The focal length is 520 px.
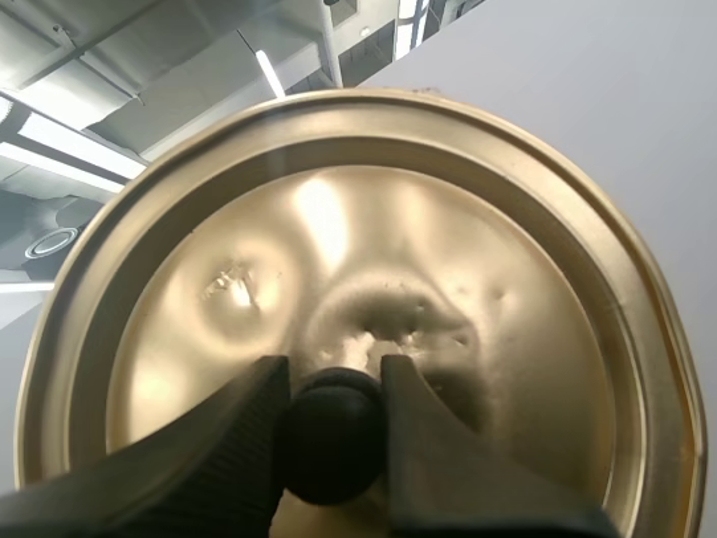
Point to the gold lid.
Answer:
(354, 265)

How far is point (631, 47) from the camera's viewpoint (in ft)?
1.376

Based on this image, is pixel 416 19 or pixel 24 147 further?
pixel 416 19

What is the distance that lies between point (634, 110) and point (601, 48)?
0.199ft

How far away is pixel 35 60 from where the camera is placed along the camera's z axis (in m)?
0.645

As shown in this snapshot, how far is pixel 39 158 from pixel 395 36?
0.755 m

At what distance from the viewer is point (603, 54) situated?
420 millimetres

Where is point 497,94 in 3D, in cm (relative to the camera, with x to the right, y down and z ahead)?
(11.7, -14.7, 42.1)

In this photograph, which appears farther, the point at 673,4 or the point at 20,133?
the point at 20,133

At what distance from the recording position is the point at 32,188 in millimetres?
1126

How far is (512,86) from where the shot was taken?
1.382ft

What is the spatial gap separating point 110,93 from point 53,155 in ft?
0.495

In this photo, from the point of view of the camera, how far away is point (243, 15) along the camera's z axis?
0.732 metres

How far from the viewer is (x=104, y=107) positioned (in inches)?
30.01

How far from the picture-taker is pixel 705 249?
1.393 feet

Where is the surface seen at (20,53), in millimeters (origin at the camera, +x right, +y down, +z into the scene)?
(-404, -259, 628)

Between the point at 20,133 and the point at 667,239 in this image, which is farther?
the point at 20,133

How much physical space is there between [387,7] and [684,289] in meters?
0.866
